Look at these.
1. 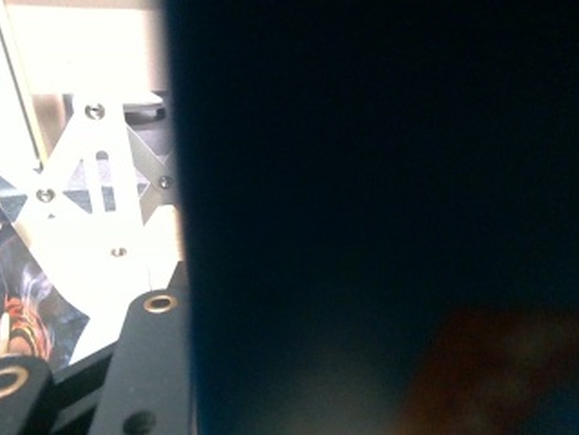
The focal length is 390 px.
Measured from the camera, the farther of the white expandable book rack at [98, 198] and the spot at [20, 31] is the spot at [20, 31].
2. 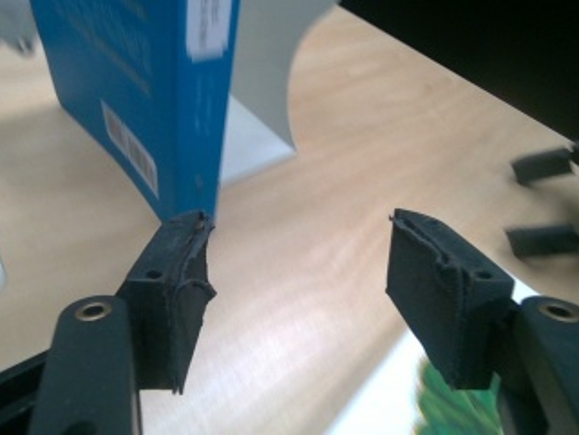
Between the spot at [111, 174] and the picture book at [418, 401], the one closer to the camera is the picture book at [418, 401].
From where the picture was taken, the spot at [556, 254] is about 28 cm away.
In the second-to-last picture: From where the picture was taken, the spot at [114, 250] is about 25 cm away.
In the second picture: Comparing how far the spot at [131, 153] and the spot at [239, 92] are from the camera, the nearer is the spot at [131, 153].
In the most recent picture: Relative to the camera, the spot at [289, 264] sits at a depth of 25 cm.
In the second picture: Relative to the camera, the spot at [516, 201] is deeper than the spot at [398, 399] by 16 cm.
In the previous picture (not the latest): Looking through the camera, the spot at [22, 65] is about 113 cm away.
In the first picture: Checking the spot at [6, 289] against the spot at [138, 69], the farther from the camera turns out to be the spot at [138, 69].
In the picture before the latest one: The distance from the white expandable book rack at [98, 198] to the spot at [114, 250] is 4 cm.
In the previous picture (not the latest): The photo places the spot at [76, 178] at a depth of 21 cm.
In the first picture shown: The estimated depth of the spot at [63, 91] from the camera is 122 cm.
